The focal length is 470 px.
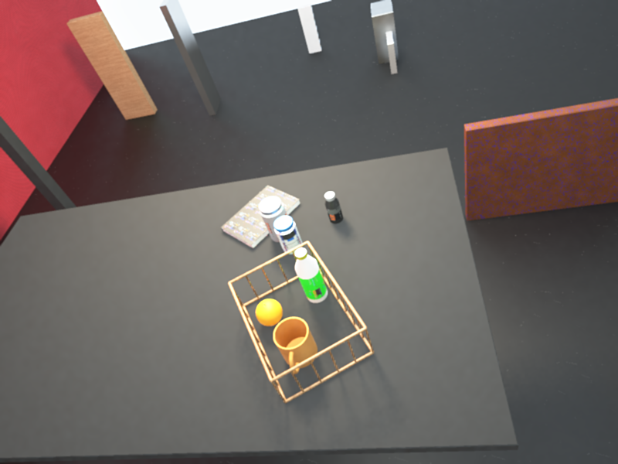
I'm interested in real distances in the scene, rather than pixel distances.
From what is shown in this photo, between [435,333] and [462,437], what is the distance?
0.25 m

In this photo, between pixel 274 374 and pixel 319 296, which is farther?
pixel 319 296

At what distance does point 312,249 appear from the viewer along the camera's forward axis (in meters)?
1.28

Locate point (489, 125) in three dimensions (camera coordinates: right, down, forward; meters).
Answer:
(0.824, -0.485, 2.132)

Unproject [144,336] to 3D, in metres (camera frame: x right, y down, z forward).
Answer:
(-0.486, 0.306, 1.375)

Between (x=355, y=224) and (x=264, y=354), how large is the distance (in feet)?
1.65

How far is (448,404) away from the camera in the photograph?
1027mm

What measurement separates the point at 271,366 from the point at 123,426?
15.90 inches

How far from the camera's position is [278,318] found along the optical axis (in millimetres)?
1256

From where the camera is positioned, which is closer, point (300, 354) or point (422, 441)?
point (422, 441)

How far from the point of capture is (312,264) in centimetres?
121.2

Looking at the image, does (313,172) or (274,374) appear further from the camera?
(313,172)

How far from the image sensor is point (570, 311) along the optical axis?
207.8 cm

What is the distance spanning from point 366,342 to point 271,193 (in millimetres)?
689

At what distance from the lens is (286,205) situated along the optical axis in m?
1.59

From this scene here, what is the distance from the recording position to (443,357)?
110.3 centimetres

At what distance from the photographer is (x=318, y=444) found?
1.04 metres

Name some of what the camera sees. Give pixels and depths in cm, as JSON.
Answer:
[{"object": "jar", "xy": [287, 233], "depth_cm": 138.1}, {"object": "bottle", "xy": [310, 277], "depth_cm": 122.1}, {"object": "book", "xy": [251, 220], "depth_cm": 157.6}]
